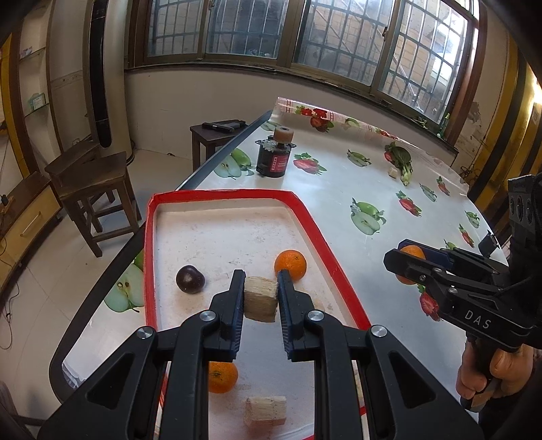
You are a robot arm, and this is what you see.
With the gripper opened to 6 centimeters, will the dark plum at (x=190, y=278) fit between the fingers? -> yes
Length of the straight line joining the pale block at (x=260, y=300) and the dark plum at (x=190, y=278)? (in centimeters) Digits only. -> 10.6
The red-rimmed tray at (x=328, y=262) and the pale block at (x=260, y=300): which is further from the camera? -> red-rimmed tray
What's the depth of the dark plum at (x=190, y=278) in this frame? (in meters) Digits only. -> 0.186
